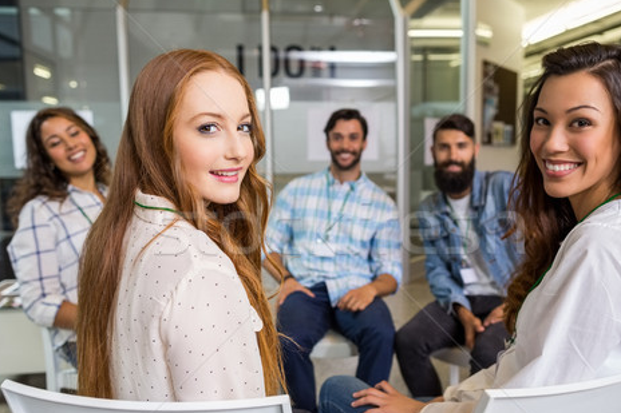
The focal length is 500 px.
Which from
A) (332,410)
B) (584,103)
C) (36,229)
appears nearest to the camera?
(584,103)

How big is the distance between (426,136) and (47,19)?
3.15 meters

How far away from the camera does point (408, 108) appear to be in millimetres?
3960

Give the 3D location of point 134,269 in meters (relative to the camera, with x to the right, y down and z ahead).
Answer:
(-0.23, 0.08, 0.68)

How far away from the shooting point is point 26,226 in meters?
1.68

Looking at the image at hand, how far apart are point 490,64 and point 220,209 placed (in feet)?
12.9

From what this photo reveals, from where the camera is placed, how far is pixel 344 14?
4098mm

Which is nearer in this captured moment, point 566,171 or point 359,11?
point 566,171

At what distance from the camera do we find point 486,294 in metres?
1.78

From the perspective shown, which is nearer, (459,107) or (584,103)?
(584,103)

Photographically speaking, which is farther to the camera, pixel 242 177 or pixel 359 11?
pixel 359 11

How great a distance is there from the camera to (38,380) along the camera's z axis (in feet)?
7.85

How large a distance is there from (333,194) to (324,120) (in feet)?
6.48

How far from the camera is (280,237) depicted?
2.06 metres

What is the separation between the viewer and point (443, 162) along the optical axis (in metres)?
2.07

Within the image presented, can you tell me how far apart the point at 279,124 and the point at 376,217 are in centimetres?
210

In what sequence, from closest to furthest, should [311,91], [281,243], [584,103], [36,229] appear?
[584,103], [36,229], [281,243], [311,91]

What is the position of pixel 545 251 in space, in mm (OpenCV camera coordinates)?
(484, 94, 1003)

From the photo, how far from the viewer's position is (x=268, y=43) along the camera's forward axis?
12.9 feet

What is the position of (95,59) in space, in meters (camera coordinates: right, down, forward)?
(-1.67, -1.15, 4.07)

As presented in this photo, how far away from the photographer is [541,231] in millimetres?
1012

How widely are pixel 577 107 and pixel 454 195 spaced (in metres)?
1.21

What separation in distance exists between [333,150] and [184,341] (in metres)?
1.59
